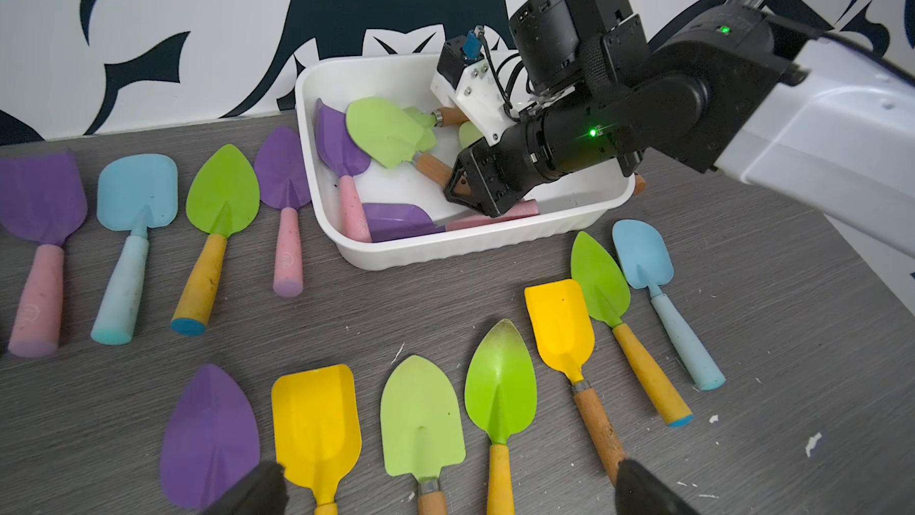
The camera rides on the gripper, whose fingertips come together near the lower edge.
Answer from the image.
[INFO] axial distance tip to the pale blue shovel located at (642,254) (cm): 34
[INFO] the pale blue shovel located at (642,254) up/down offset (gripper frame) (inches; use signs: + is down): +3
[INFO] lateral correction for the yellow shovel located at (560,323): right
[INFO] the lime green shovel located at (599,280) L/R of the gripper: right
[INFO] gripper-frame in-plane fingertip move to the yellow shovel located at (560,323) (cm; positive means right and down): (+13, +11)
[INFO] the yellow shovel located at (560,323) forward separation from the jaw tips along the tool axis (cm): 25
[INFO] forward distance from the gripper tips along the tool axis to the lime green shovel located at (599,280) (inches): 12
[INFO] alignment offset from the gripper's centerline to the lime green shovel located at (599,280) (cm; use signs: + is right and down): (+19, +9)
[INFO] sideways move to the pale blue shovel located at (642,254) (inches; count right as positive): +10
